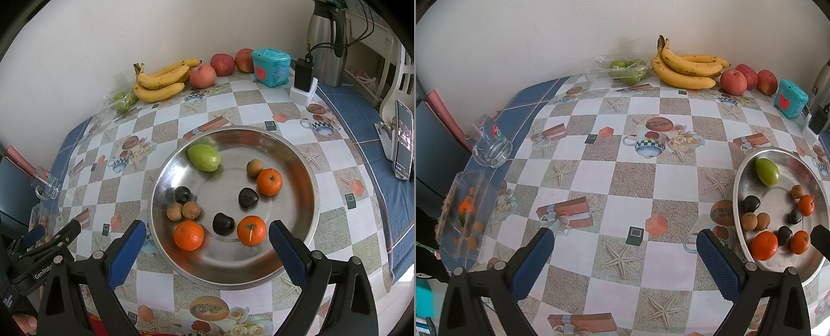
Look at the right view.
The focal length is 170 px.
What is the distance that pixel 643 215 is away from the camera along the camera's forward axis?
0.232 meters

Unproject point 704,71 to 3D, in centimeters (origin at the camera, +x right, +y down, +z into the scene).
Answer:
(20.0, -24.1, 34.3)

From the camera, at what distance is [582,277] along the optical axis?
19.3cm

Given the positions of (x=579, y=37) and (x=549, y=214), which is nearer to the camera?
(x=549, y=214)

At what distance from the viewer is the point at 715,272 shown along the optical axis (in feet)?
0.242

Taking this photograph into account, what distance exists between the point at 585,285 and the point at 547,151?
26.7 cm

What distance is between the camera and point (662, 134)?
31.0cm

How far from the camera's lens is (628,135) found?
322 mm

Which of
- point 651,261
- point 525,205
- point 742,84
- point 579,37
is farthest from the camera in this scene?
point 579,37

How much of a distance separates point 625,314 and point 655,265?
77mm

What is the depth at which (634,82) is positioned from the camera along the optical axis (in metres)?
0.422

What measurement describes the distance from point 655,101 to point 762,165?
0.851ft

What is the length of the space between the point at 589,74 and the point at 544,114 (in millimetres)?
166

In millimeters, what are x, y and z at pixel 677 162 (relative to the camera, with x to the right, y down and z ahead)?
(89, -9, 272)

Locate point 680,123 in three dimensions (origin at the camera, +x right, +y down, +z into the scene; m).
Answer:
(0.113, -0.088, 0.319)

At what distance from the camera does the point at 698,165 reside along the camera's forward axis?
261 mm

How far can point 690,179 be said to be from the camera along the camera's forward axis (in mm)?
251

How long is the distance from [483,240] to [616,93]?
45.3 centimetres

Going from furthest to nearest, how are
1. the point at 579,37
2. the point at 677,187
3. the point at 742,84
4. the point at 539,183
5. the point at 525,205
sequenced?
the point at 579,37
the point at 742,84
the point at 539,183
the point at 525,205
the point at 677,187

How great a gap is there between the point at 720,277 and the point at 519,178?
362mm

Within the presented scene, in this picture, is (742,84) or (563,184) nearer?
(563,184)

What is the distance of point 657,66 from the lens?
0.385m

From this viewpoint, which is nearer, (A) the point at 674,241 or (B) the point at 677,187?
(A) the point at 674,241
